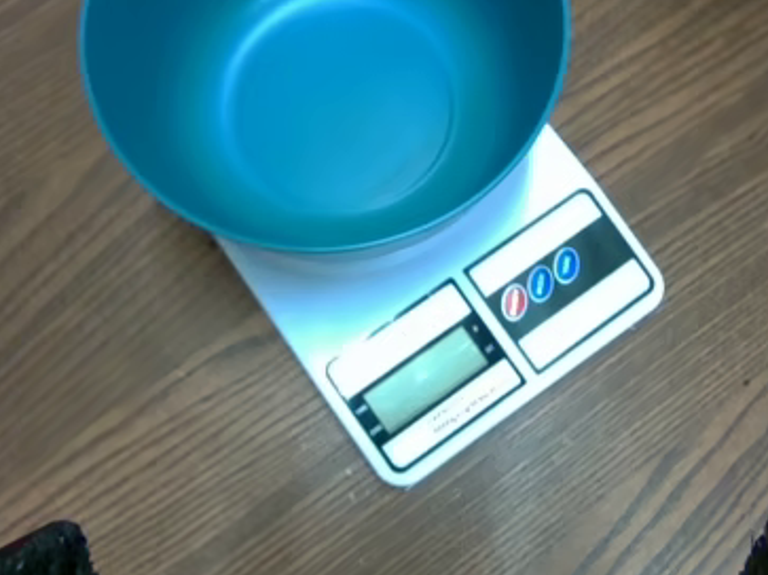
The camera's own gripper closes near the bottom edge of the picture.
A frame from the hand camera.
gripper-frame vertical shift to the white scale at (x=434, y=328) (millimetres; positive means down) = +61
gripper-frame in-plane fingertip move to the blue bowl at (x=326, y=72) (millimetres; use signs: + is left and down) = [+45, -37]
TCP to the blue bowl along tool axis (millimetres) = 244
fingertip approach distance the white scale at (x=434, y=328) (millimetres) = 193
